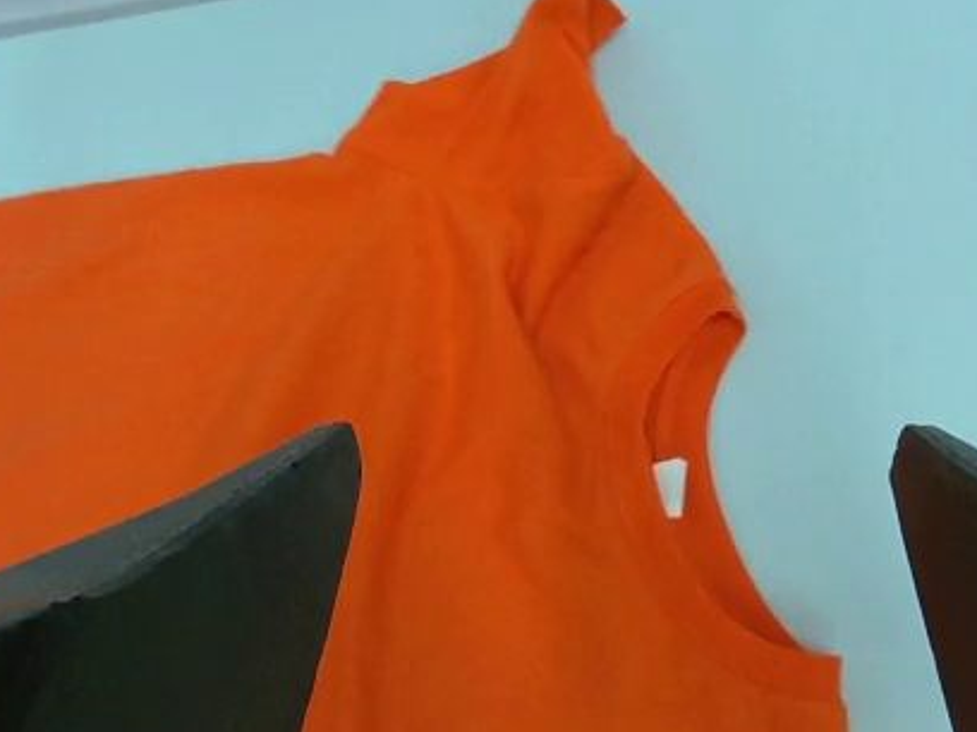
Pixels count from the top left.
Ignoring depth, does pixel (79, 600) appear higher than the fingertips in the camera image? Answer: No.
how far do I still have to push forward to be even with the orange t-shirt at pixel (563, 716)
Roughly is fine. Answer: 4cm.
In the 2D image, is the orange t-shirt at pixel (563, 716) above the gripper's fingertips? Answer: No.
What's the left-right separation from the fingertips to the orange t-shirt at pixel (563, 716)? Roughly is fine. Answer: Left: 3cm.
